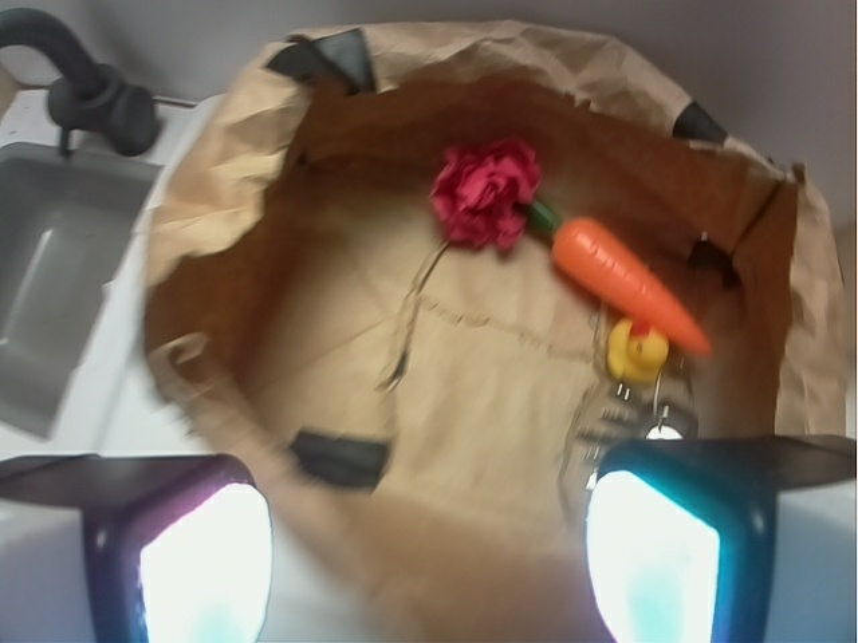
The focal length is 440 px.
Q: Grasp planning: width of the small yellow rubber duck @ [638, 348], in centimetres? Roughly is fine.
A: I'd estimate 3cm.
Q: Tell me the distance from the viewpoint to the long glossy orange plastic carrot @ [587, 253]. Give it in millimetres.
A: The depth is 224mm.
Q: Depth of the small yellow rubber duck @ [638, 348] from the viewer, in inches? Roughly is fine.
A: Roughly 9in from the viewpoint.
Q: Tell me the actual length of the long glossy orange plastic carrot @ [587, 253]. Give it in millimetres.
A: About 99mm.
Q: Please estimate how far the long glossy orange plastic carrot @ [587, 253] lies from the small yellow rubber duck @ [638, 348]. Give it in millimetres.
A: I'd say 55mm.
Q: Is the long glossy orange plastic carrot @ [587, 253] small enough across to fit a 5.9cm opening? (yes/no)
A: Yes
